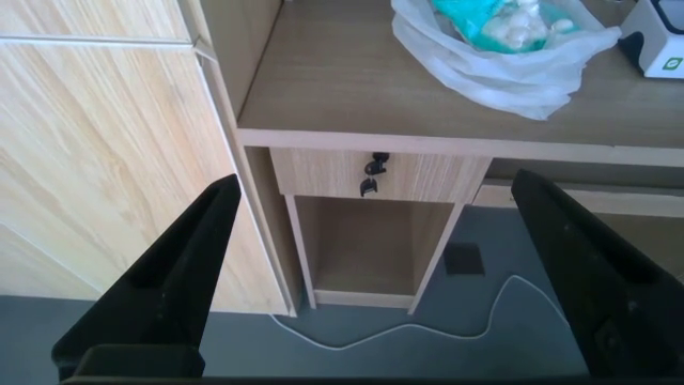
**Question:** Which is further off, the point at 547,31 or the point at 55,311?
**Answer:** the point at 55,311

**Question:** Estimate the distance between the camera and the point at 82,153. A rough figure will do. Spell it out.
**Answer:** forty-seven centimetres

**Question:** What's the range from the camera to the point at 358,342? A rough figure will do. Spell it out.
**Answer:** ninety-eight centimetres

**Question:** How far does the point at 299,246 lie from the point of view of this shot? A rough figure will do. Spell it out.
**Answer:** seventy-two centimetres

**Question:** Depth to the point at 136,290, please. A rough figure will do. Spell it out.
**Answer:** eight centimetres

